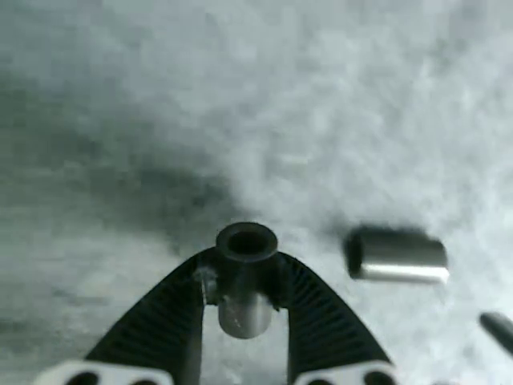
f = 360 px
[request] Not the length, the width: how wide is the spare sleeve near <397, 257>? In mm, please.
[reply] 19 mm.
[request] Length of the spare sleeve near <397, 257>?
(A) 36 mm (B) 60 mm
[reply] A
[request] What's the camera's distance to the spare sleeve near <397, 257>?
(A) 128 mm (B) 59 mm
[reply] A
